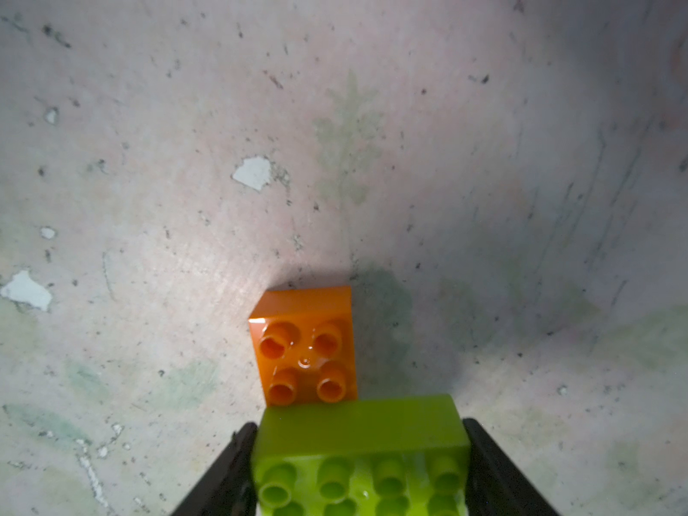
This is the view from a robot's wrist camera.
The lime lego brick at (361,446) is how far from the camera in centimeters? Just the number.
7.2
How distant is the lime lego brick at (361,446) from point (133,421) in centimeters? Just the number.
10.1
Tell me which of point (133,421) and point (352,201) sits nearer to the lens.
point (352,201)
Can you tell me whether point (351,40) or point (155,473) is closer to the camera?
point (351,40)
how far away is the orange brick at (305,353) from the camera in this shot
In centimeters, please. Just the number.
8.1
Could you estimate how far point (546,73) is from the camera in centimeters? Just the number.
7.8
